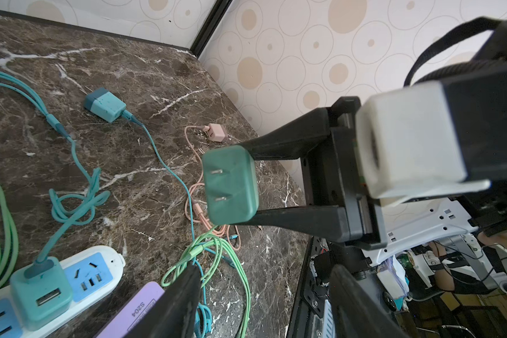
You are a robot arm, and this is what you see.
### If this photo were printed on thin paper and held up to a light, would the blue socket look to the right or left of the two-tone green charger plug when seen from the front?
left

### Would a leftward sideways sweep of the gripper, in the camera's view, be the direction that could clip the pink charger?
yes

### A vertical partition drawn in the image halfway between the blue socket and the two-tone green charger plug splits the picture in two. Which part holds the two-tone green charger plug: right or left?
right

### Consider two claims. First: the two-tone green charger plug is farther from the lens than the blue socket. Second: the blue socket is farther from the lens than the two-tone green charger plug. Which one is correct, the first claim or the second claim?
the second claim

